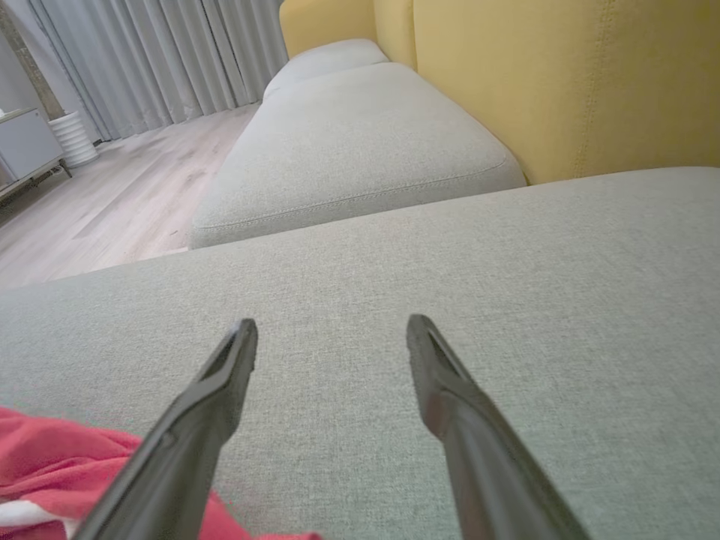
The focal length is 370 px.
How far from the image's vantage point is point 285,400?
22.2cm

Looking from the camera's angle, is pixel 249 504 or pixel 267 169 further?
pixel 267 169

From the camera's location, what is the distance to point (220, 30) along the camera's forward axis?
3210mm

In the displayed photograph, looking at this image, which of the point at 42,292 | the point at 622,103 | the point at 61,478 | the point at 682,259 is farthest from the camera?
the point at 622,103

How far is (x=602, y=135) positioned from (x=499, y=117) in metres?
0.240

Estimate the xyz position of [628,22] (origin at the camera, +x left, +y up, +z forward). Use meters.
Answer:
(-0.293, 0.270, 0.437)

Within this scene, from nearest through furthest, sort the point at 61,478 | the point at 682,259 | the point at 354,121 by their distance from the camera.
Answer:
the point at 61,478 < the point at 682,259 < the point at 354,121

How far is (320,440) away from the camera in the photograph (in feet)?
0.650

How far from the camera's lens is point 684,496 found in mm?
157

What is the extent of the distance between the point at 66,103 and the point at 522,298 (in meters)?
4.204

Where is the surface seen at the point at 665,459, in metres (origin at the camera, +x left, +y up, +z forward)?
(-0.141, -0.087, 0.170)

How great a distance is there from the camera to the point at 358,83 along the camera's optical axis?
1.136m

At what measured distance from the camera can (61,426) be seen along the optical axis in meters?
0.184

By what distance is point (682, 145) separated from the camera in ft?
1.627

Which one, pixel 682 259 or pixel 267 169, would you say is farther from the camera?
pixel 267 169

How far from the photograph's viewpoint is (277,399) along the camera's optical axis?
223 mm

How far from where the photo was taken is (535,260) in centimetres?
29.8

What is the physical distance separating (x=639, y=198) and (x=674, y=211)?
3.4cm

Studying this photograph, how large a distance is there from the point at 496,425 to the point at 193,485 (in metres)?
0.059

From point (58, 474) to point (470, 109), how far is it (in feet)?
3.034

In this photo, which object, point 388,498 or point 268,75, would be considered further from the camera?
point 268,75

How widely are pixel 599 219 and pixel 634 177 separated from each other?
120 mm

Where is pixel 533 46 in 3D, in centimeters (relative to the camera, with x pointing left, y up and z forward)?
(-24.6, 31.8, 56.7)
